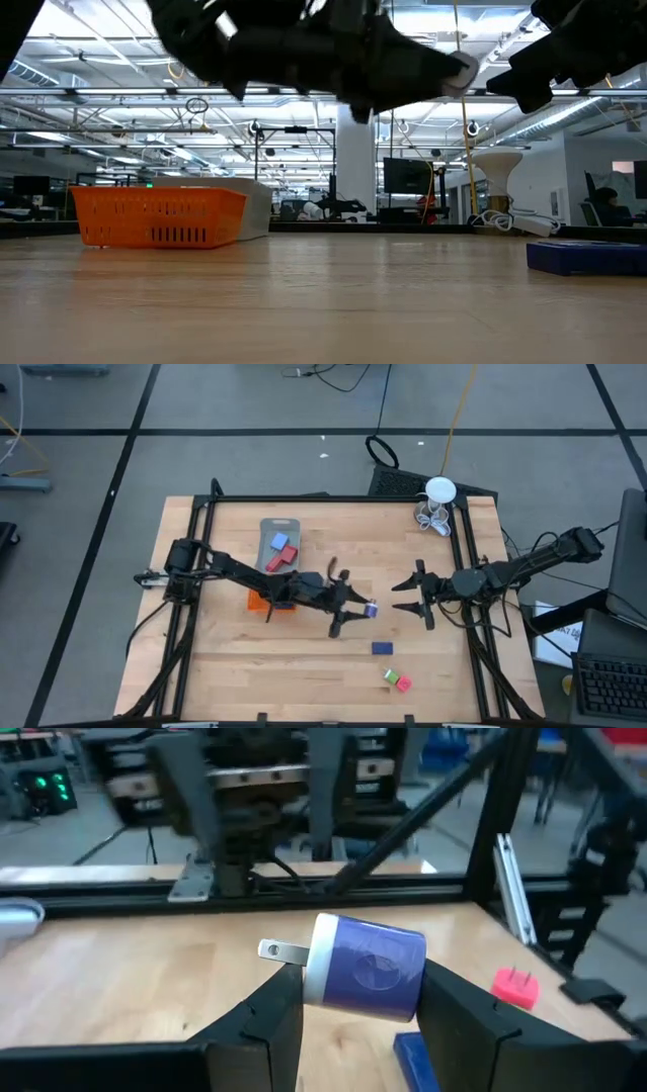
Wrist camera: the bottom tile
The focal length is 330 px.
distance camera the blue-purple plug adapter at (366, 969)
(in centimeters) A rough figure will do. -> ~10 centimeters
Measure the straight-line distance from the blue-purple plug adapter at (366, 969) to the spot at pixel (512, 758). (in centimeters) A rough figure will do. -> ~43 centimeters
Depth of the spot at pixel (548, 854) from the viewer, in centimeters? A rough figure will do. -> ~292 centimeters
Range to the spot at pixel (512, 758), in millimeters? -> ~401 millimeters
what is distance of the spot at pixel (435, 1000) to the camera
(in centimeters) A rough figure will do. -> ~9 centimeters
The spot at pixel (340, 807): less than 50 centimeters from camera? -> yes
